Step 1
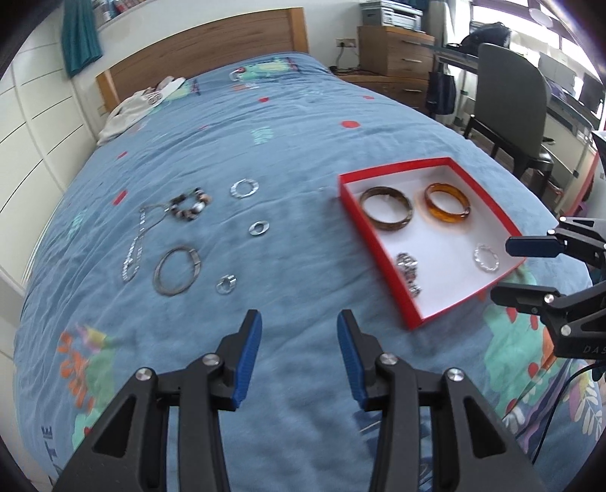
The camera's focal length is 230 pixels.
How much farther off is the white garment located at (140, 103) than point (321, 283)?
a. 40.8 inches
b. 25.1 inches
b.
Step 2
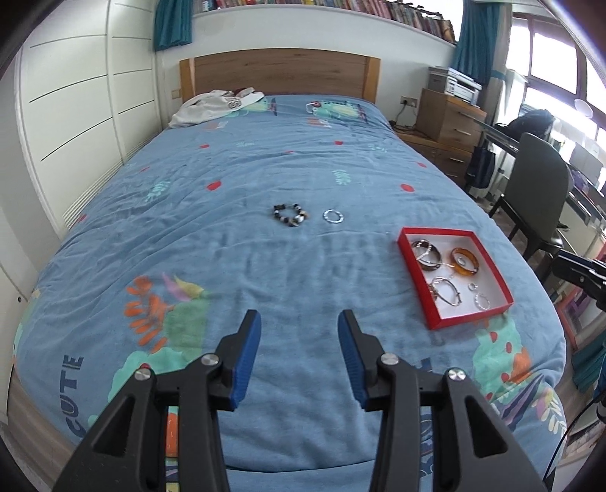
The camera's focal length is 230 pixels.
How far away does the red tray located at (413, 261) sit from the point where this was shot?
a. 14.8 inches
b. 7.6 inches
a.
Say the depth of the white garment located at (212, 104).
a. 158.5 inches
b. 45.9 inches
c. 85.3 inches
b.
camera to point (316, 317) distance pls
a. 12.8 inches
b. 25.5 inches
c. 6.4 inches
a.
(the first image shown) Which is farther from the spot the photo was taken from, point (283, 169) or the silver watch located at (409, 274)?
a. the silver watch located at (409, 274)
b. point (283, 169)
b.
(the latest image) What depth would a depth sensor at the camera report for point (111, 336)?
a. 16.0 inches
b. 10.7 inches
b.
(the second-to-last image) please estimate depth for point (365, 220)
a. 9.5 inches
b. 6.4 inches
a.
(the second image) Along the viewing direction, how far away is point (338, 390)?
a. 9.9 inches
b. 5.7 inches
a.
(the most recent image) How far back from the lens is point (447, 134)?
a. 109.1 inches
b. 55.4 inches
b.
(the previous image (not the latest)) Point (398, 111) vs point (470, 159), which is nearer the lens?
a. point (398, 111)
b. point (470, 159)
b.
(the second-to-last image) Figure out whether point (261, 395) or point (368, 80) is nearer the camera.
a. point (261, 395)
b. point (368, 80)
a.
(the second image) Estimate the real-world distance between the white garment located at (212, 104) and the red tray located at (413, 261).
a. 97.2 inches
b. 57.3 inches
b.
